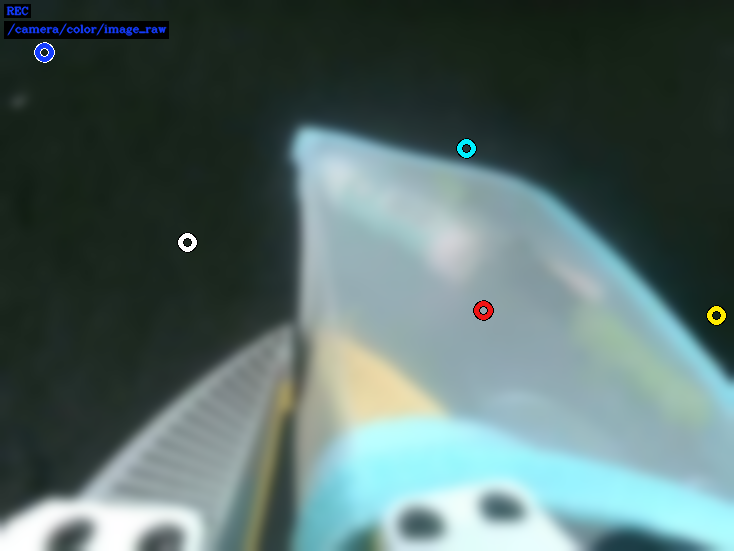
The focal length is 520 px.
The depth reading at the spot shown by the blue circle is 25.9 centimeters.
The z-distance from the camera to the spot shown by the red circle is 20.4 centimeters.
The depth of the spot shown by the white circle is 25.9 centimeters.
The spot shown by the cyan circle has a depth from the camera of 26.9 centimeters.
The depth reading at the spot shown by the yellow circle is 27.4 centimeters.
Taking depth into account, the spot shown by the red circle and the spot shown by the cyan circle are 10.3 centimeters apart.
